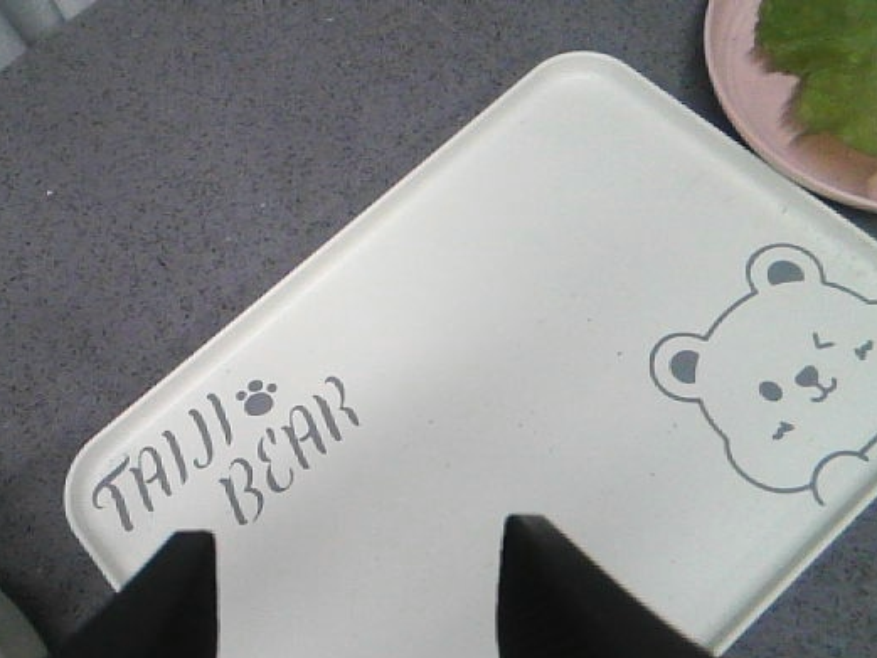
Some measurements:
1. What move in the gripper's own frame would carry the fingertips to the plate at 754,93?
The move is 21.6 cm to the right, 4.4 cm up and 35.6 cm forward.
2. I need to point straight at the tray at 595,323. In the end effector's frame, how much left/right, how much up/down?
To line the gripper up with the tray at 595,323 in its own frame, it should move 12.5 cm to the right and 5.9 cm down.
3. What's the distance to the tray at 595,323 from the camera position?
41.2 cm, roughly.
